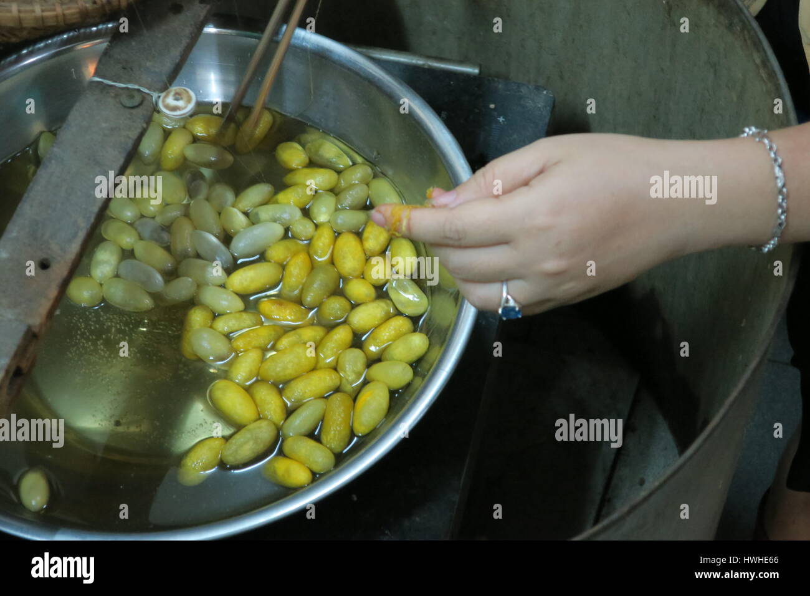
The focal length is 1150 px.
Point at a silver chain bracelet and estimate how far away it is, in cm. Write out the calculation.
Location: (780, 186)
Endpoints: (762, 129), (775, 247)
Size in pixels = √((775 − 762)² + (247 − 129)²) = 119 px
True size ≈ 5.6 cm
Depth = focal length × true size / size in pixels = 1150 × 5.6 / 119 = 54.1 cm
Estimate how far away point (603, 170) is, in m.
0.534
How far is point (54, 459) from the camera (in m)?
0.648
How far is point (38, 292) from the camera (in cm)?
56.9
